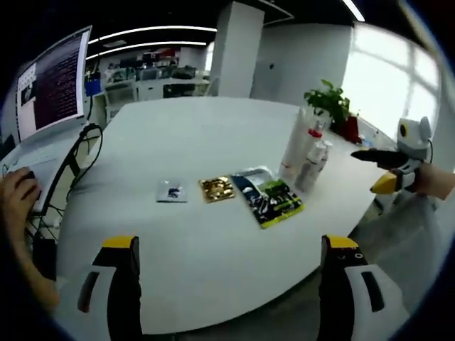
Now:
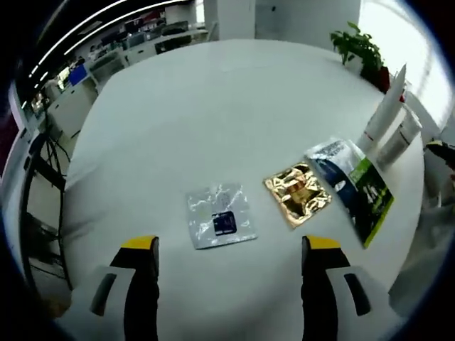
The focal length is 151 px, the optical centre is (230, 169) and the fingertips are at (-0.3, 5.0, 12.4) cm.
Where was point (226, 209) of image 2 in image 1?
[176, 187]
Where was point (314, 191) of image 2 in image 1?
[227, 190]
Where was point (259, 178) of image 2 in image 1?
[197, 179]
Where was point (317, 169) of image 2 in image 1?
[233, 180]
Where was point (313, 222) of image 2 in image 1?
[220, 202]
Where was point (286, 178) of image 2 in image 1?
[212, 182]
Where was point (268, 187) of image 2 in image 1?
[200, 183]
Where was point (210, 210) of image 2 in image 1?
[168, 186]
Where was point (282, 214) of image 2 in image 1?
[203, 195]
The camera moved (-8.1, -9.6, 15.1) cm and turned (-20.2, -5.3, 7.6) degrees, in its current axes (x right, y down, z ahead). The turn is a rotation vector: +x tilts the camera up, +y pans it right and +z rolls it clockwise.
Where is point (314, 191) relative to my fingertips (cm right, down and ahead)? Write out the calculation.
In image 1: (227, 190)
Lens distortion: too large to triangulate
Estimated depth ≈ 15.9 cm
Right of the camera ≈ 10.0 cm
Down from the camera ≈ 2.6 cm
From the fingertips = (right, down, depth) - fingertips = (10.0, 2.6, 15.9) - (-0.3, 5.0, 12.4) = (10.3, -2.4, 3.5) cm
Between the fingers? no
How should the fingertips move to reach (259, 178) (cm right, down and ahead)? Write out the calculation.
In image 1: (197, 179)
Lens distortion: small
Corrected for the turn = (197, 179) rotated by (20.2, 5.3, -7.6) degrees = (209, 128)
Shift in x = 209 - 259 = -50 px
Pixels from centre = 209 - 230 = -21 px
Depth = (focal length * move right - pixels from centre * move ahead) / shift = (151 * (-8.1) - (-21) * 15.1) / (-50) = (-1223.1 - (-317.1)) / (-50) = -906 / (-50) = 18.1 cm
Right of the camera = (x - centre x) * depth / focal length = (259 - 230) * 18.1 / 151 = 3.5 cm
Down from the camera = (y - centre y) * depth / focal length = (178 - 169) * 18.1 / 151 = 1.1 cm
From the fingertips = (right, down, depth) - fingertips = (3.5, 1.1, 18.1) - (-0.3, 5.0, 12.4) = (3.8, -3.9, 5.7) cm
Between the fingers? no
